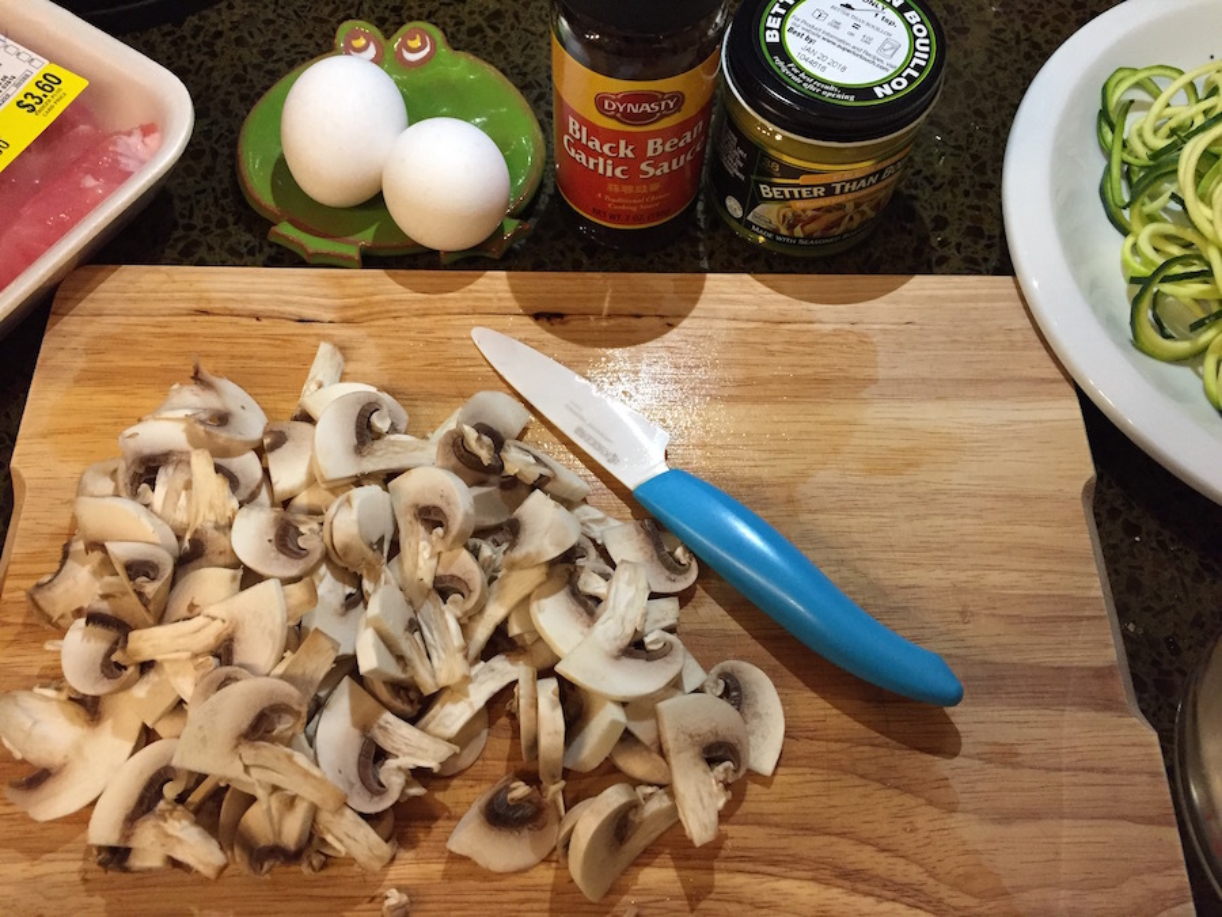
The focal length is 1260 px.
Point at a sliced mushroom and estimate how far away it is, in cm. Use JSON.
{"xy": [254, 741], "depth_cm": 35.7}
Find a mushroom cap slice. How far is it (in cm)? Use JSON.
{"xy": [702, 757], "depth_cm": 37.2}
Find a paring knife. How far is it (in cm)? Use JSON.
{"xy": [720, 527], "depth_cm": 39.1}
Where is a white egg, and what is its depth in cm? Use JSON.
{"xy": [341, 128], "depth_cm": 43.7}
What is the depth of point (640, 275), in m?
0.453
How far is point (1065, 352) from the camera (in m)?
0.434
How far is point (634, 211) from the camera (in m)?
0.445
